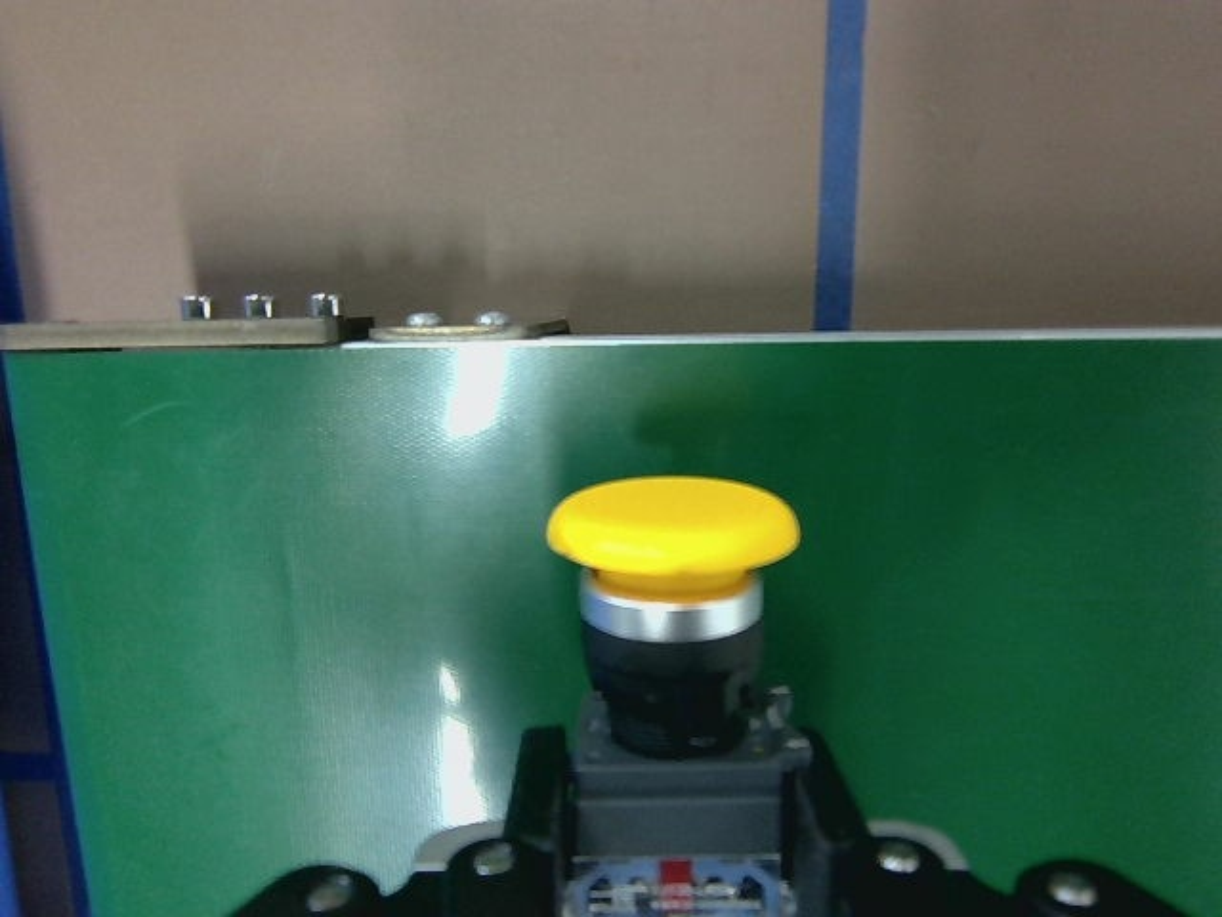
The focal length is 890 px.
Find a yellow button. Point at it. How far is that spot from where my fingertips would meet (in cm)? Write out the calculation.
Where the fingertips would meet: pixel (684, 779), depth ~ 16.0 cm
Yellow button: pixel (655, 535), depth ~ 13.7 cm
Ahead = object depth - fingertip depth = 13.7 - 16.0 = -2.3 cm
Right of the fingertips ~ -0.6 cm
Down from the fingertips ~ -4.6 cm
Total distance = sqrt(ahead**2 + right**2 + down**2) = sqrt((-2.3)**2 + (-0.6)**2 + (-4.6)**2) = 5.2 cm
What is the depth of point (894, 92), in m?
0.232
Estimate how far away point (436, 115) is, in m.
0.241
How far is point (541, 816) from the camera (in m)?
0.126
